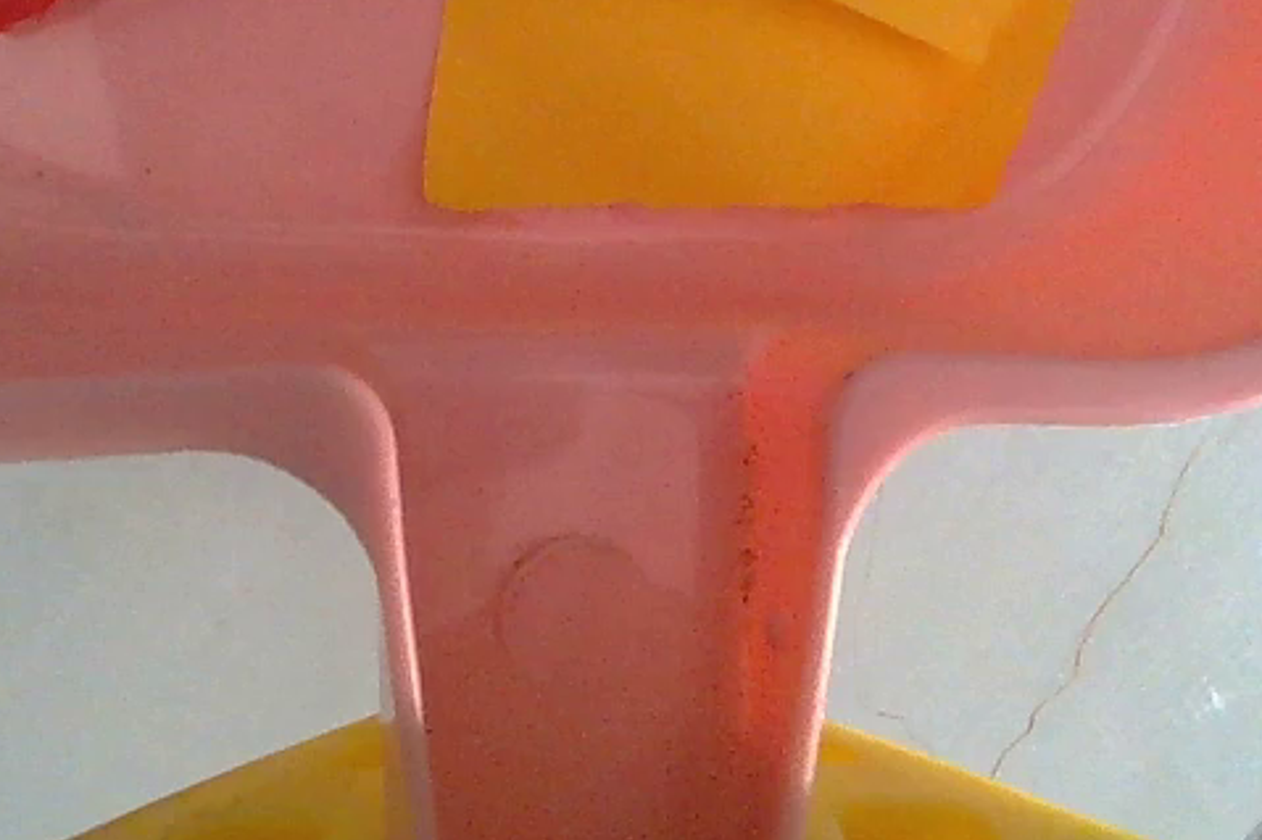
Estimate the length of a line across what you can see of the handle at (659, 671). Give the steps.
True span ≈ 2.6 cm
Endpoints: (391, 671), (823, 671)
Apparent span = 823 − 391 = 432 px
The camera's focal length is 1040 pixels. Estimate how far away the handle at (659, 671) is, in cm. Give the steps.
Distance from the camera = focal length × true span ÷ apparent span = 1040 × 2.6 ÷ 432 = 6.3 cm
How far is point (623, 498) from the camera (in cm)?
6.1
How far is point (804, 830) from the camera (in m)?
0.07
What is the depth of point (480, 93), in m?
0.08
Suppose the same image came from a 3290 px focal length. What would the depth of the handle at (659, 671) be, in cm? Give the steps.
Distance from the camera = focal length × true span ÷ apparent span = 3290 × 2.6 ÷ 432 = 19.8 cm
